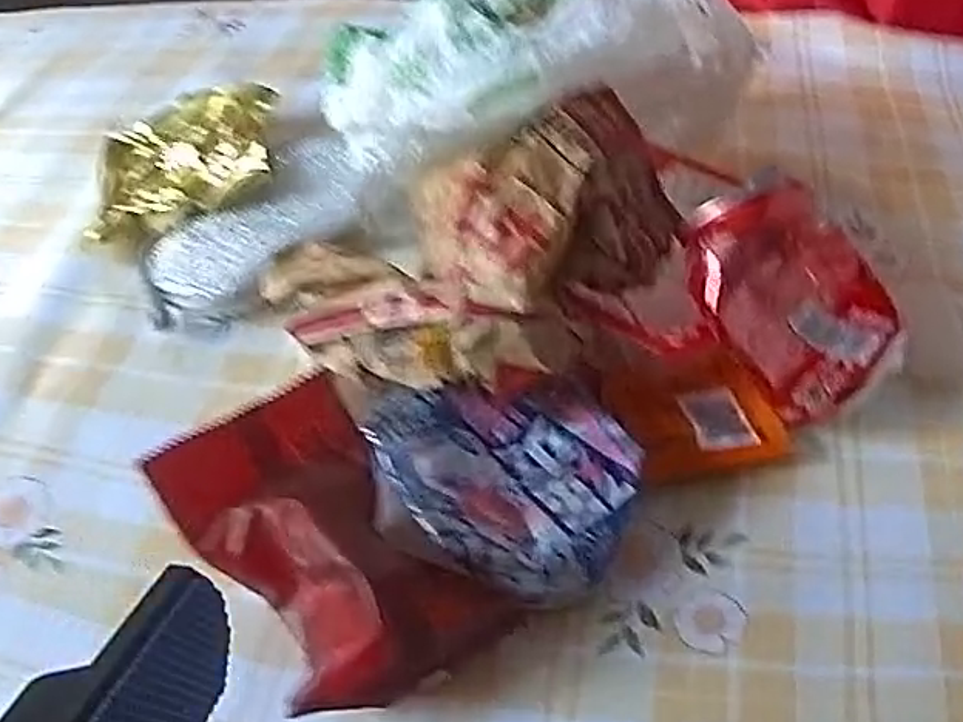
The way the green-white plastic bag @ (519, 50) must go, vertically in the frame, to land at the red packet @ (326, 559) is down.
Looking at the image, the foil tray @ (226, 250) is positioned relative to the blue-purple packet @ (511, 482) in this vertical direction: up.
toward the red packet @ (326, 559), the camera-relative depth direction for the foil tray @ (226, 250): closer
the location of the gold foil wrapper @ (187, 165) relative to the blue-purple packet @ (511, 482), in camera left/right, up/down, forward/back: 20.7 centimeters to the left, 14.7 centimeters up and 15.7 centimeters forward
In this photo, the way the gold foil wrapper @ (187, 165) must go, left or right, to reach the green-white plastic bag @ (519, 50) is right.
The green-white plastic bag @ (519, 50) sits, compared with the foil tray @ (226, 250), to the right in the photo.
